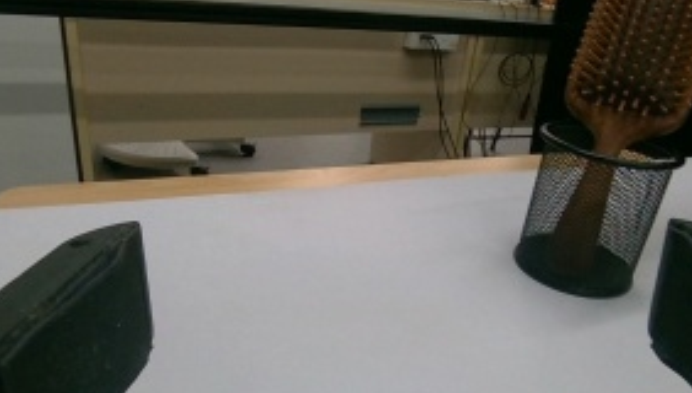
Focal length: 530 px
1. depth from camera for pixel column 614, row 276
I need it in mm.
I'd estimate 354 millimeters.
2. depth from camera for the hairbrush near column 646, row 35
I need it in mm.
I'd estimate 366 millimeters.
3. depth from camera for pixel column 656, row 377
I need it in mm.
I'd estimate 286 millimeters.
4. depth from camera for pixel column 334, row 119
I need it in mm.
I'd estimate 1639 millimeters.
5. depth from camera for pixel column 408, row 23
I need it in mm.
I'd estimate 1273 millimeters.
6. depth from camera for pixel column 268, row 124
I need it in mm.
I'd estimate 1571 millimeters.
